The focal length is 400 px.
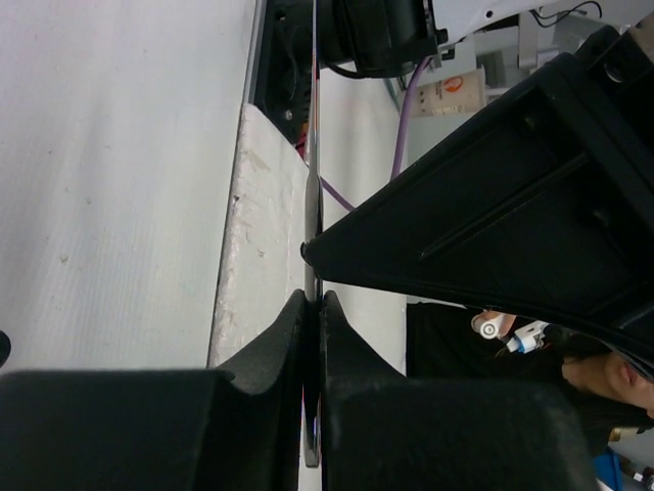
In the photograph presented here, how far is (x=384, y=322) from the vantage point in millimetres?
699

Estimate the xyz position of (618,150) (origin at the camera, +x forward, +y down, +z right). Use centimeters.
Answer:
(8.9, -2.2, 6.4)

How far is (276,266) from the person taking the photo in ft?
1.183

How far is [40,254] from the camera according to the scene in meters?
0.178

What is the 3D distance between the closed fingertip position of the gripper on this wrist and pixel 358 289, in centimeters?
43.3

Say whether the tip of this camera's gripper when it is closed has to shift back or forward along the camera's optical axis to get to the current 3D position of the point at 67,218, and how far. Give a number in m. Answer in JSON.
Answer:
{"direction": "forward", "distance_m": 0.043}

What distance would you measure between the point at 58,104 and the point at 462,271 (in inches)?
7.93

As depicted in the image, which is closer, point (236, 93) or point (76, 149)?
point (76, 149)

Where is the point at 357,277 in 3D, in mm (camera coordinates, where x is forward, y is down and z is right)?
(120, 9, 7)

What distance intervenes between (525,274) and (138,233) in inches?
8.10

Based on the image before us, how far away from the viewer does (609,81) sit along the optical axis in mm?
87

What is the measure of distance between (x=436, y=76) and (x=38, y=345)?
35.58 inches

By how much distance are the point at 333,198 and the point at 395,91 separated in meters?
0.495

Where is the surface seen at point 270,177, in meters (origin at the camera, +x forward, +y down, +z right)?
(0.359, -0.064, -0.057)

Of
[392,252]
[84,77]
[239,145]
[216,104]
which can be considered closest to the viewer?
[392,252]

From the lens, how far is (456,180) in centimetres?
11.0

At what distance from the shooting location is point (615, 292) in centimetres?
10.2

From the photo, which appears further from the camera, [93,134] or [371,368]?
[93,134]

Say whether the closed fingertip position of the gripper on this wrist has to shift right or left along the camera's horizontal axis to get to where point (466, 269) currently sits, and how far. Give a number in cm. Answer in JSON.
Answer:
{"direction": "right", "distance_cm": 4.6}

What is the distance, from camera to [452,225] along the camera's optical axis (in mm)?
111

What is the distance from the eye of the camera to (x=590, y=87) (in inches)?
3.53

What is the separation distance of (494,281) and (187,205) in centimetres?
21.6

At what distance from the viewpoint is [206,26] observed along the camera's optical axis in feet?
0.974

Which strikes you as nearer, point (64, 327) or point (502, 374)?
point (64, 327)

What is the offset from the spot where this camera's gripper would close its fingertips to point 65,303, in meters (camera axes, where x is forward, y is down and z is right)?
(0.040, 0.002, -0.119)

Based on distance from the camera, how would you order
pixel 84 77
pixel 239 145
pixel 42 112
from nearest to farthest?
pixel 42 112 → pixel 84 77 → pixel 239 145

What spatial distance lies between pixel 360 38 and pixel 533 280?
30.0 cm
